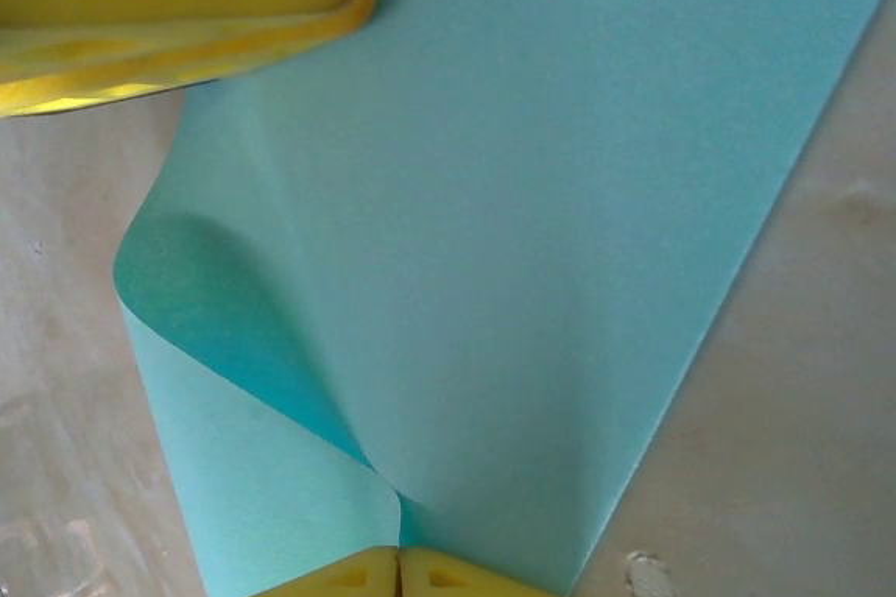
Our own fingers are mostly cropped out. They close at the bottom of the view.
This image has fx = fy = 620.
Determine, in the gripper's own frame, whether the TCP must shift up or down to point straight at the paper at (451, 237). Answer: Up.
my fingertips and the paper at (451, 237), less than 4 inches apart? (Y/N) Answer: Y.
